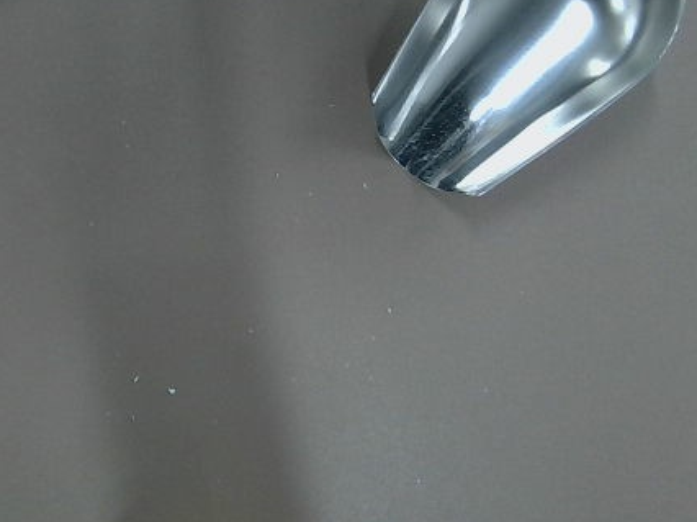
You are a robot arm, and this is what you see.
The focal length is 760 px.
Measure the straight-line distance from the spot at (400, 337) to the spot at (370, 2).
A: 0.087 meters
B: 0.167 meters
=> B: 0.167 meters
What's the spatial distance between the spot at (686, 205) and the spot at (41, 305)?
A: 0.152 meters
B: 0.325 meters
=> B: 0.325 meters
Looking at this photo, what's the depth of the spot at (370, 2)?
A: 0.188 meters
B: 0.371 meters
=> B: 0.371 meters
Work out how far the spot at (400, 337) is from the camera's viewpoint.
A: 0.385 meters
B: 0.597 meters
=> A: 0.385 meters
Please verify whether the lens is less than 0.51 meters from the spot at (41, 305).
A: Yes
B: No
=> A: Yes
Let me know the depth of the spot at (326, 385).
A: 0.116 meters
B: 0.212 meters
C: 0.387 meters
=> C: 0.387 meters
Say the depth of the spot at (295, 195).
A: 0.378 meters
B: 1.402 meters
C: 0.728 meters
D: 2.699 meters
=> A: 0.378 meters
Is distance camera to the spot at (126, 244) smaller than 0.6 meters?
A: No
B: Yes
=> B: Yes
